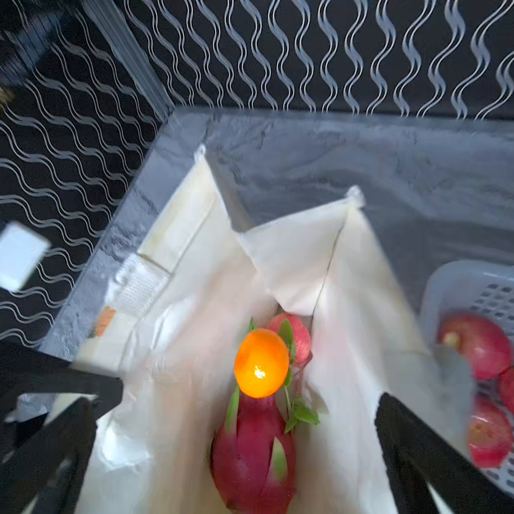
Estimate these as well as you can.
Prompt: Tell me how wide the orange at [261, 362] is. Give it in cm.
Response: 5.3

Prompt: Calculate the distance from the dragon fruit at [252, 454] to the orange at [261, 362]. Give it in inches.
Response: 3.4

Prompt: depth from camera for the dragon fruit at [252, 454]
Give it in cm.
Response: 28.4

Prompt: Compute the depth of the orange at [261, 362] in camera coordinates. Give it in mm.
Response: 281

